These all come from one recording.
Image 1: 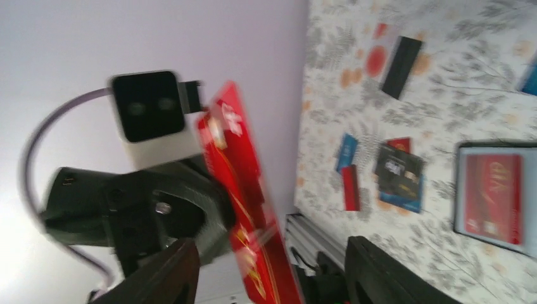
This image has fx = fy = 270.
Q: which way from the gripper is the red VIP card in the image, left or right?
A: right
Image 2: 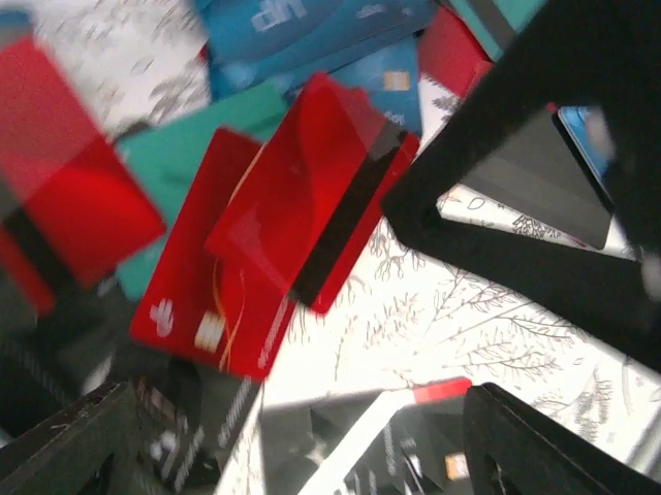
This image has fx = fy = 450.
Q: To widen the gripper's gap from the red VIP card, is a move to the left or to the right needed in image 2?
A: right
